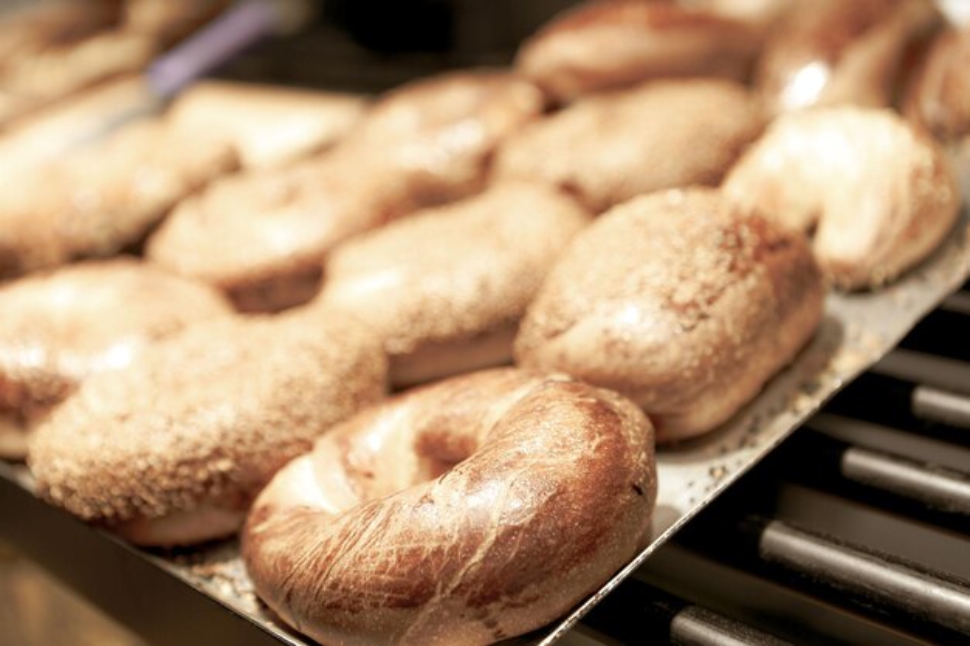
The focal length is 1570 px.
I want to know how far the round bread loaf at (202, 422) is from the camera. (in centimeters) I'd say 44.4 centimeters.
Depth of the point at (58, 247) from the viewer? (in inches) About 23.5 inches.
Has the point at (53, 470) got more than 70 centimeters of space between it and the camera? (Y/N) N.
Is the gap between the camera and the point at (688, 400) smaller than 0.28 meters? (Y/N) N.
